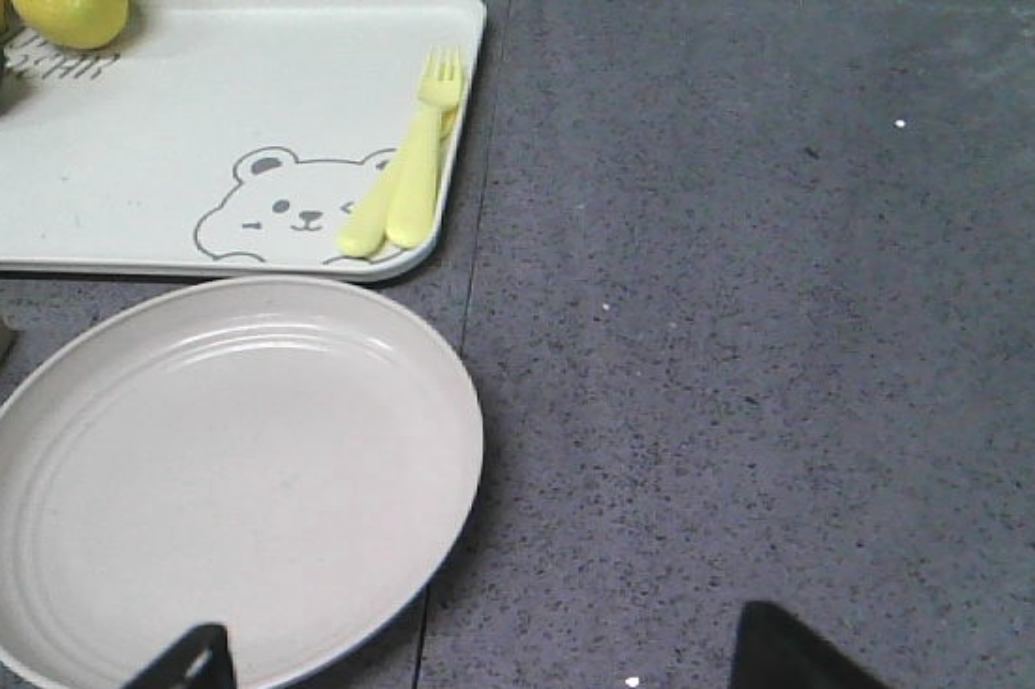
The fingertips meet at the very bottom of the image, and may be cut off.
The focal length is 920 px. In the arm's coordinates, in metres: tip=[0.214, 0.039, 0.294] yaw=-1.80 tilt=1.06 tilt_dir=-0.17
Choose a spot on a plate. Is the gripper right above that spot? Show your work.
Plate: pixel (250, 455)
Spot straight below the gripper: below the image
Offset right in the image ≈ -0.119 m
Offset up in the image ≈ 0.186 m
Image right, in the arm's axes = (cos(yaw), sin(yaw)) = (cos(-1.80), sin(-1.80)) = (-0.227, -0.974)
Image up, in the arm's axes = (-sin(yaw), cos(yaw)) = (0.974, -0.227)
Move = offset right × image right + offset up × image up = -0.119 × (-0.227, -0.974) + 0.186 × (0.974, -0.227) = (0.208, 0.074) m
Goal = tip + move = (0.214, 0.039) + (0.208, 0.074) = (0.422, 0.113) m
Length of the move = √(0.208² + 0.074²) = 0.221 m
Lined up (within 0.02 m)? 0.221 ≥ 0.02, so no
